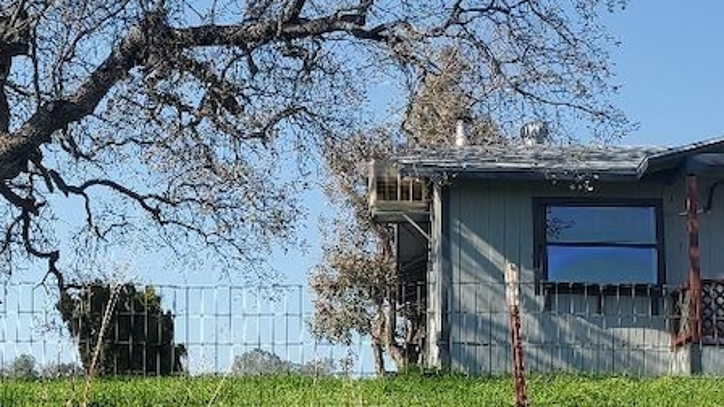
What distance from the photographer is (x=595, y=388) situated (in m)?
18.1

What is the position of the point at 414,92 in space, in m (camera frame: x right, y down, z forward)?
(0.88, -1.86, 24.94)

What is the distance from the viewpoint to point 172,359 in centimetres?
1819

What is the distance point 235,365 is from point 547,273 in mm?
10872

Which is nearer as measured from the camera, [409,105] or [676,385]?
[676,385]

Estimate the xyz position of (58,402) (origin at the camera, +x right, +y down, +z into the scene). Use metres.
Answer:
(-3.29, 2.17, 15.95)

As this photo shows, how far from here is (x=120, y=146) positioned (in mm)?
24347

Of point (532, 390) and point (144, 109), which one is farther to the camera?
point (144, 109)

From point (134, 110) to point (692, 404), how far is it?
10855mm

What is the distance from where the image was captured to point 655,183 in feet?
75.9

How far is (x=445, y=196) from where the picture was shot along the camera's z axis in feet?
75.4

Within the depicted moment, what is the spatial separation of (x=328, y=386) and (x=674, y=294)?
305 inches

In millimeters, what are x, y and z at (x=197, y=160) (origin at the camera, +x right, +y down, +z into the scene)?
(-2705, -704, 24257)

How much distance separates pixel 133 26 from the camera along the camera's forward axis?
2334 cm

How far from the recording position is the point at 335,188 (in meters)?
37.2

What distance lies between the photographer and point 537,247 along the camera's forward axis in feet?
75.0

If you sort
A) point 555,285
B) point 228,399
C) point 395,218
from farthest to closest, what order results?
1. point 395,218
2. point 555,285
3. point 228,399

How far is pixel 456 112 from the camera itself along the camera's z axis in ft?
86.2

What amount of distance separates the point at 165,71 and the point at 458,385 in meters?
7.65

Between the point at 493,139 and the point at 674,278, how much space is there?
34.3 ft

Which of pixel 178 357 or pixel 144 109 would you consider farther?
pixel 144 109

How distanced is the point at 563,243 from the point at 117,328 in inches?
284

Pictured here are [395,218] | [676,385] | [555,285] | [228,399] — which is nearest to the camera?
[228,399]
